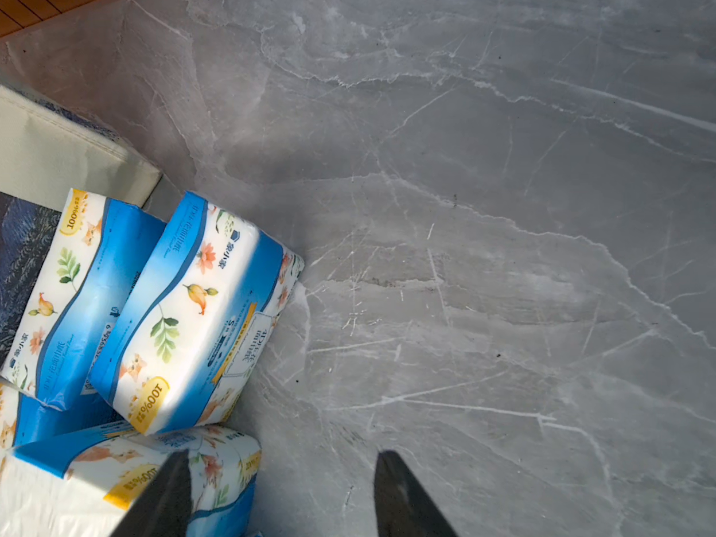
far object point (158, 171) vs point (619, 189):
Point (158, 171)
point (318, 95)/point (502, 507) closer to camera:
Point (502, 507)
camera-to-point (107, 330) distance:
234 mm
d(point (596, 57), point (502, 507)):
279 mm
